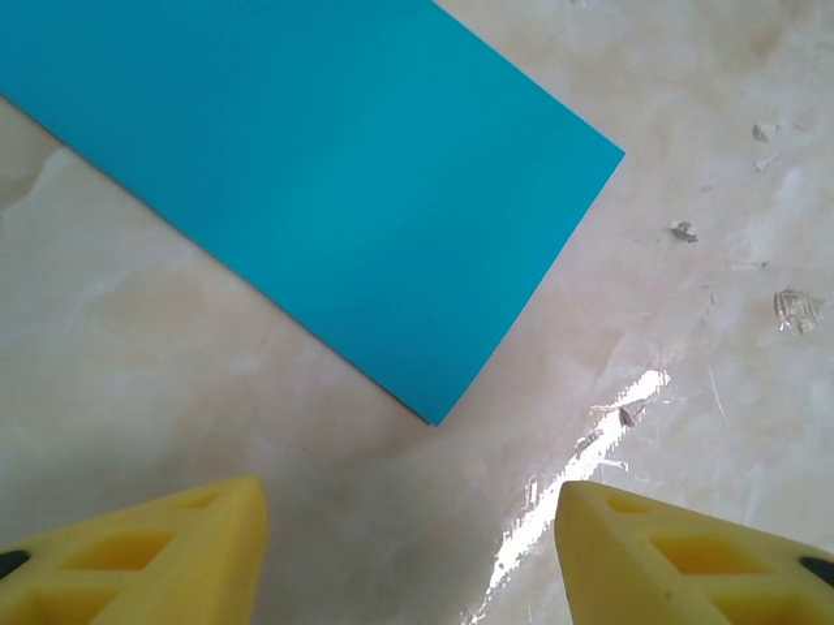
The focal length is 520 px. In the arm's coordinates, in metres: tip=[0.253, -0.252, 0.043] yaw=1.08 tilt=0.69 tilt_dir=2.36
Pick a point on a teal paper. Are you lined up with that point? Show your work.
Teal paper: pixel (345, 149)
Going straight down, the gripper lands at: (383, 484)
Offset right in the picture ~ -0.012 m
Offset up in the picture ~ 0.084 m
Picture right, in the arm's axes = (cos(yaw), sin(yaw)) = (cos(1.08), sin(1.08)) = (0.471, 0.882)
Picture up, in the arm's axes = (-sin(yaw), cos(yaw)) = (-0.882, 0.471)
Move = offset right * picture right + offset up * picture up = -0.012 * (0.471, 0.882) + 0.084 * (-0.882, 0.471) = (-0.080, 0.029) m
Goal = tip + move = (0.253, -0.252) + (-0.080, 0.029) = (0.173, -0.223) m
Distance to move = sqrt((-0.080)**2 + 0.029**2) = 0.085 m
Lined up (within 0.02 m)? 0.085 >= 0.02, so no
